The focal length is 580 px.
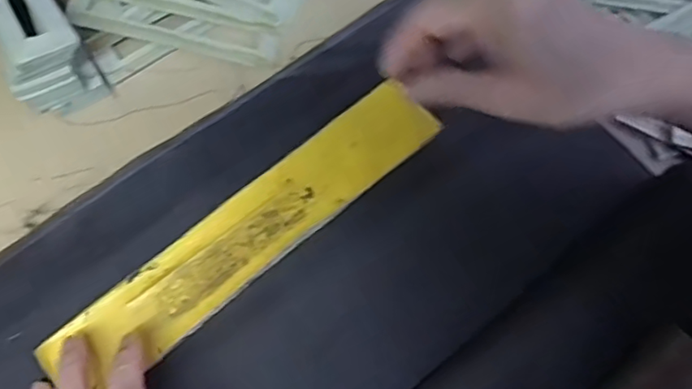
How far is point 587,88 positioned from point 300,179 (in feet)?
0.51

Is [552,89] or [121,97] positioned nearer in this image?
[552,89]

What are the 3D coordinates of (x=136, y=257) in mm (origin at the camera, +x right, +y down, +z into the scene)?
(-135, 41, 355)

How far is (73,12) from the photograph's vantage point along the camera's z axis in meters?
0.39

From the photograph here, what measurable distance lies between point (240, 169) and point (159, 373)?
0.477ft

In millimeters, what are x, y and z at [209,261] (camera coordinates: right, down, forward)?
(-81, 40, 332)

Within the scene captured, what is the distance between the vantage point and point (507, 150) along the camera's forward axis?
37.6 cm

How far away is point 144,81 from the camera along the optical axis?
0.40 meters

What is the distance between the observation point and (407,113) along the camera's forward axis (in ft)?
1.23

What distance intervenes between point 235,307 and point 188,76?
6.99 inches

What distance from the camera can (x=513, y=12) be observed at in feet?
0.98

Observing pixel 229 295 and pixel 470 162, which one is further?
pixel 470 162

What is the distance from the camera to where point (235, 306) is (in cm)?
32.7

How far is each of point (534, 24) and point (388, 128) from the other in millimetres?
105

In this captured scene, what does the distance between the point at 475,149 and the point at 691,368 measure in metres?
0.15

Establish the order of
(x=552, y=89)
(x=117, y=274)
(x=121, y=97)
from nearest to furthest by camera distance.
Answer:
(x=552, y=89) → (x=117, y=274) → (x=121, y=97)

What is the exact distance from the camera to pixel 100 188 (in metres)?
0.36

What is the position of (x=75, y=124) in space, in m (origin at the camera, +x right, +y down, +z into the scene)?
(-0.193, -0.050, 0.383)

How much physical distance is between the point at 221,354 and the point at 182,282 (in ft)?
0.15

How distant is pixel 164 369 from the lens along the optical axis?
30.3cm

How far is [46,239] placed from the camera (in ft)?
1.09

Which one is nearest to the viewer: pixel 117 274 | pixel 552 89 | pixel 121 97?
pixel 552 89
